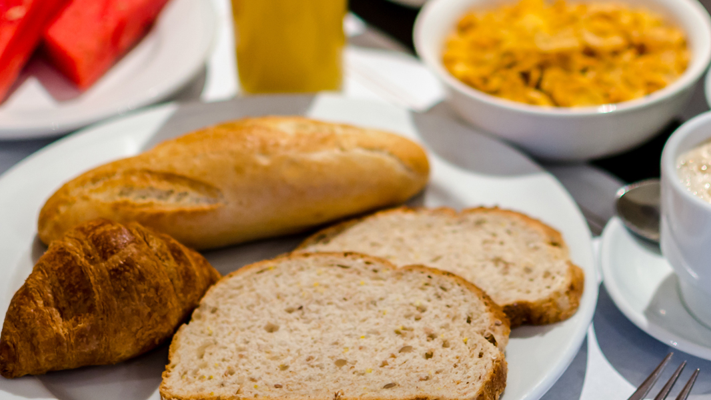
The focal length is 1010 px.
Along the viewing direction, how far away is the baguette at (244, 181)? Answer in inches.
17.7

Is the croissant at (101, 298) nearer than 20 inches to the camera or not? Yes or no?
yes

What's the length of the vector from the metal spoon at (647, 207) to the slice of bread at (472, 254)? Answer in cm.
8.7

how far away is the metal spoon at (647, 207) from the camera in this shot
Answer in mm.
460

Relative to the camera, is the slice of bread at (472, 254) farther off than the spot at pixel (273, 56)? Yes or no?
no

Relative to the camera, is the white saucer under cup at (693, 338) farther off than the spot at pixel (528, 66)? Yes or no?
no

